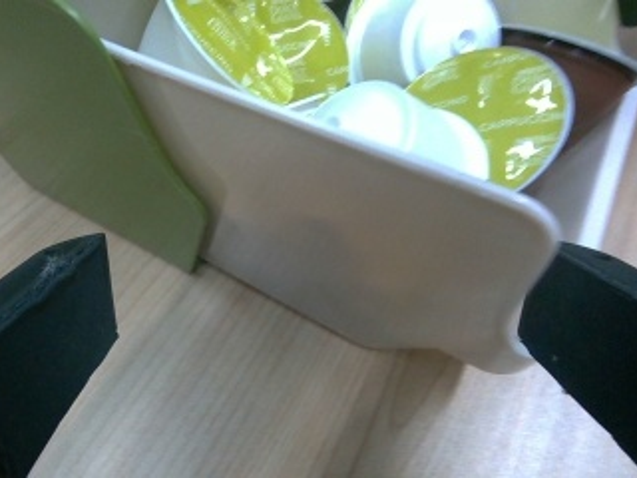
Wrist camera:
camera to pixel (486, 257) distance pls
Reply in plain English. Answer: About 9.0cm.
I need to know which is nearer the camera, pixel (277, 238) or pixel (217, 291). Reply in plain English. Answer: That's pixel (277, 238).
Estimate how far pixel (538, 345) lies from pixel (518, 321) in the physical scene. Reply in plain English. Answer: I'd say 1.4cm.
